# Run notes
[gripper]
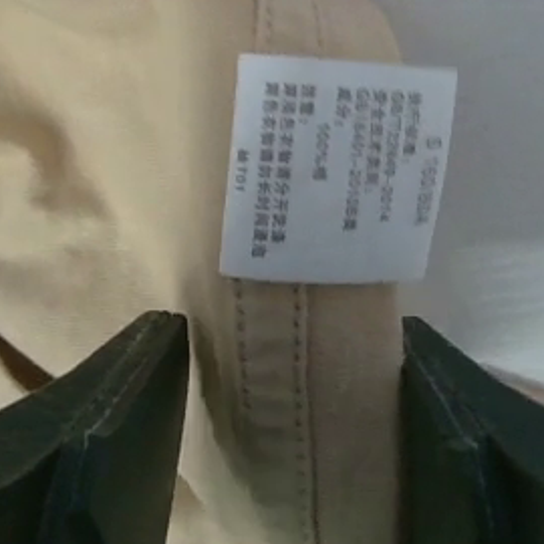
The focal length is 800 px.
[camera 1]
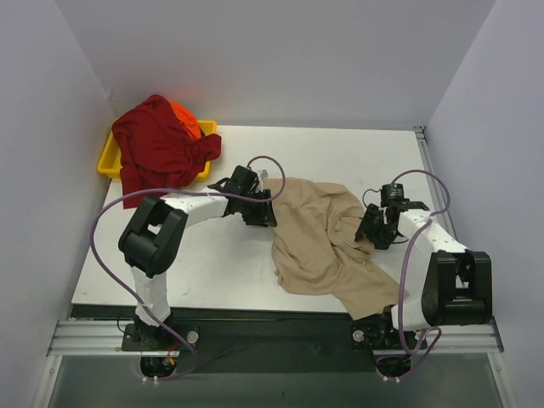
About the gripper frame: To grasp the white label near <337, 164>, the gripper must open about 3.2 cm.
